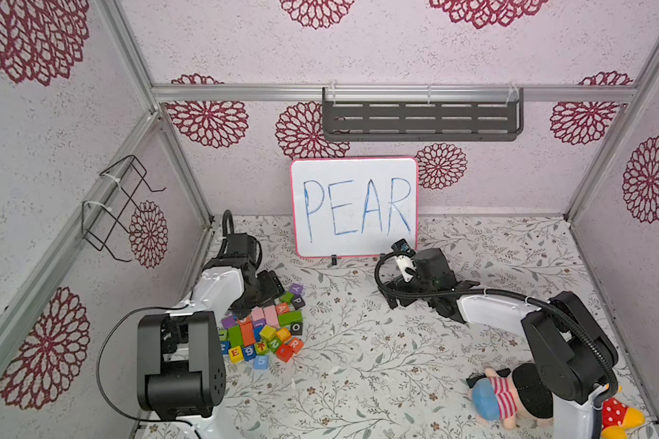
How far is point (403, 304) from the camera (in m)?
0.891
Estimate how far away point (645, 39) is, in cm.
86.7
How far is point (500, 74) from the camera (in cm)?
93.1
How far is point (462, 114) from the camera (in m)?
0.945
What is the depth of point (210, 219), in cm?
125.9
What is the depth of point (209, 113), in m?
1.002
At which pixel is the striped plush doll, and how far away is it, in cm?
(495, 397), 80.7 cm
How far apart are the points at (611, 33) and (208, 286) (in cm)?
99.2
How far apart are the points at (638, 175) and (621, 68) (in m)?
0.265
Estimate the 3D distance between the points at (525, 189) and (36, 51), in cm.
120.1
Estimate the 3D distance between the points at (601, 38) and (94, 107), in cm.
109.9
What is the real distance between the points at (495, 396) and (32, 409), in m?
0.839
